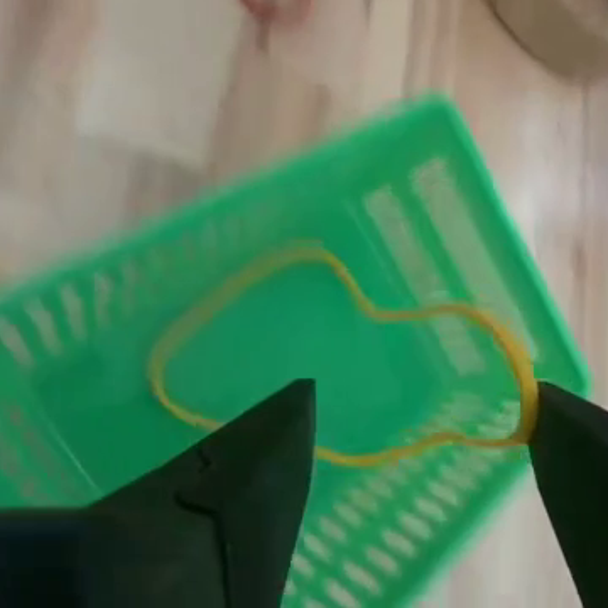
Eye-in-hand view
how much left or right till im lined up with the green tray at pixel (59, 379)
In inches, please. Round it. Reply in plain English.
That's 4 inches left.

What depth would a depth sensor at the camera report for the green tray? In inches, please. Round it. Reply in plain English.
It's 6 inches away.

